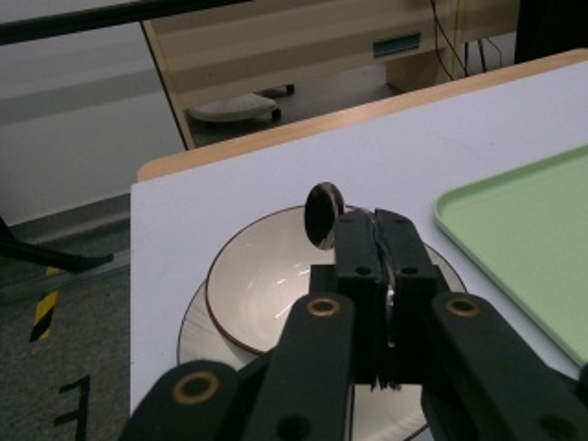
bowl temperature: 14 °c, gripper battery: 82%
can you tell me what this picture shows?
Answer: a black robot gripper is holding what looks like a spoon over a white bowl on a plate, with a green tray next to it on a white table.
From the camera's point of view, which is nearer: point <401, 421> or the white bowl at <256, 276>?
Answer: Point <401, 421>.
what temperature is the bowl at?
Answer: 14 °c
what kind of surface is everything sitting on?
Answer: it's all on a white tabletop with a wood-coloured edge.
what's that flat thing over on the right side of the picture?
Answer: it's a light green tray with a raised rim.
